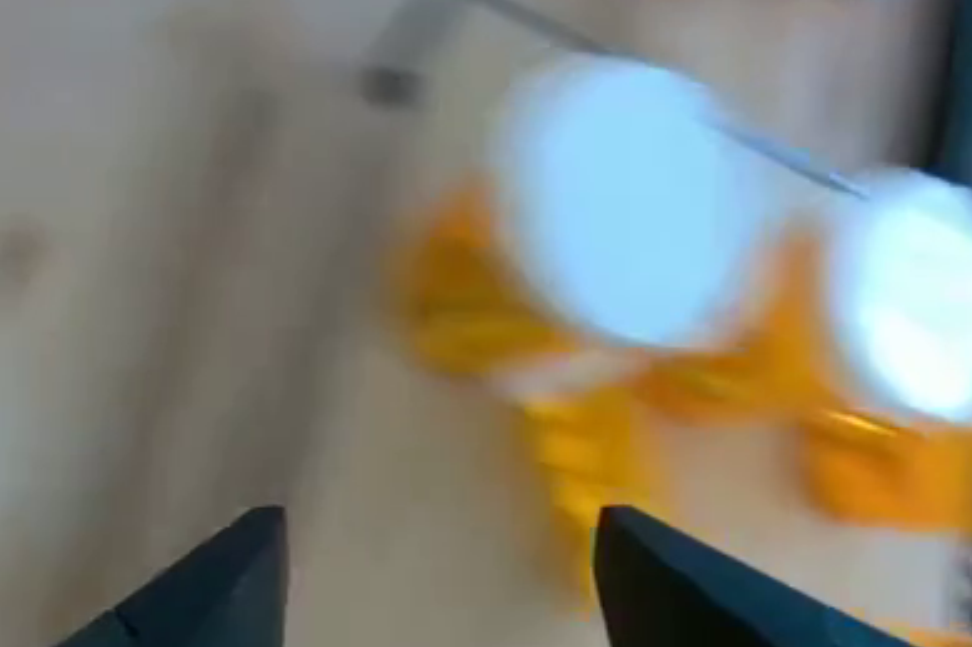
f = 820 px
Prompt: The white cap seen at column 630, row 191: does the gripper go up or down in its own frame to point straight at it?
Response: up

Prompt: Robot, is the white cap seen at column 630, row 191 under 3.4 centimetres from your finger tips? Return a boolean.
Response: false

